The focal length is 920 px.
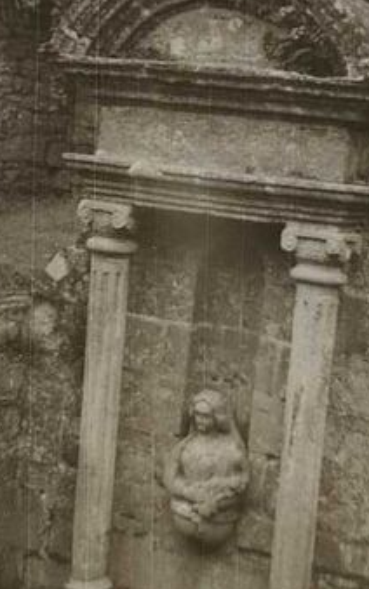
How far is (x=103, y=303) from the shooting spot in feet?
16.2

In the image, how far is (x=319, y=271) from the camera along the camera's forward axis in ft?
14.0

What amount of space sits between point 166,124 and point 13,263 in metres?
1.73

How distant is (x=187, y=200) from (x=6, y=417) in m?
1.74

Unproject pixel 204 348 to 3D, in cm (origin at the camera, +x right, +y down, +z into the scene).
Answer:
(11, 29, 508)

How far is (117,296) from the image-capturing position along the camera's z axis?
493cm

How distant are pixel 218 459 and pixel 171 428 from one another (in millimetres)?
386

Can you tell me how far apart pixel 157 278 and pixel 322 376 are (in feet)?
3.71

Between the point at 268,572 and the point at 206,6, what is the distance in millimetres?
2902

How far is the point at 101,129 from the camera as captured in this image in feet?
15.8

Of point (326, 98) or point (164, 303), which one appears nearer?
point (326, 98)

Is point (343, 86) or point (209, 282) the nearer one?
point (343, 86)

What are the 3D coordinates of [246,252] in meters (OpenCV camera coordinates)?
(0.33, -0.22, 4.86)

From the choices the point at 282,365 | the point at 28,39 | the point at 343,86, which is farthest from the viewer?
the point at 28,39

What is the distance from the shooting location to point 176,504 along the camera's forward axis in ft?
16.0

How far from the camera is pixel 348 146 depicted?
418 cm

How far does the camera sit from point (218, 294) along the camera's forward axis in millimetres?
5016

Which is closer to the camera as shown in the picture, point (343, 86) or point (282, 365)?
point (343, 86)

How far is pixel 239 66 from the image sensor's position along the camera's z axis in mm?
4283

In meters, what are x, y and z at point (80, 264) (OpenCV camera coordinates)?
(-0.57, -0.17, 5.11)

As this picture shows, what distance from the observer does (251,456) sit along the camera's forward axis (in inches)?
194

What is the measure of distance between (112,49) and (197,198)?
0.92 metres

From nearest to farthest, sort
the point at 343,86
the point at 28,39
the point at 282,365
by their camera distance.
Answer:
the point at 343,86
the point at 282,365
the point at 28,39
